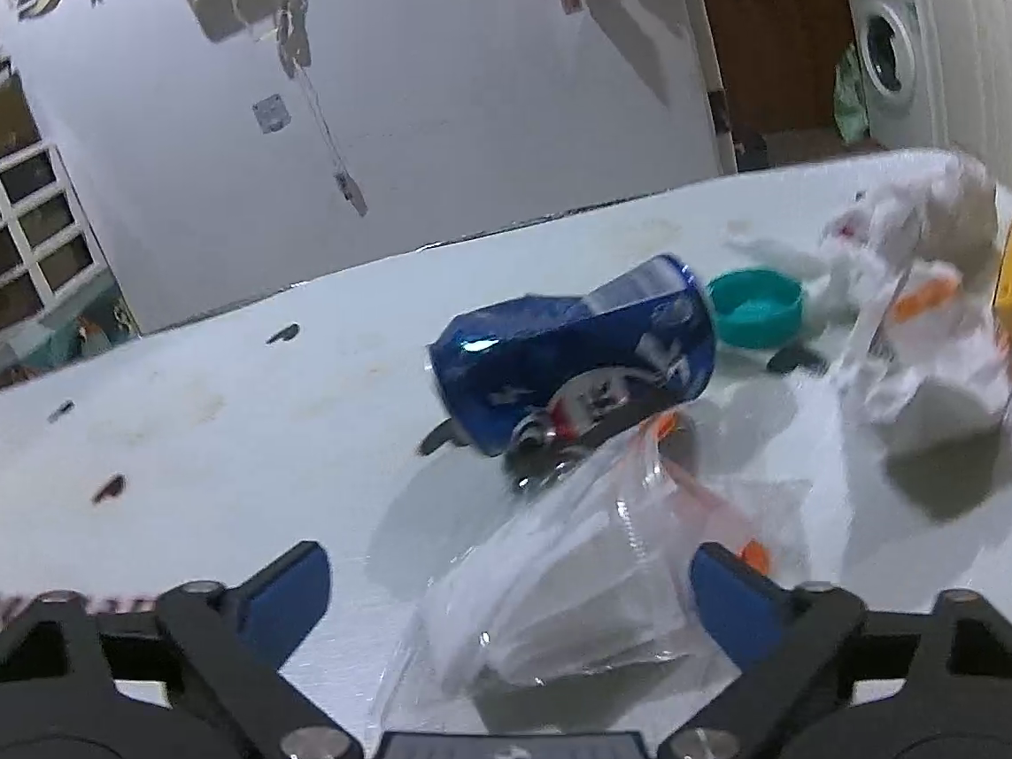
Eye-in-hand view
Is the dented blue can located at (534, 369)'s width under 0.02 metres? (yes/no)
no
Okay, and how long is the dented blue can located at (534, 369) (metres)?
Along its longest axis, the dented blue can located at (534, 369) measures 0.102 metres.
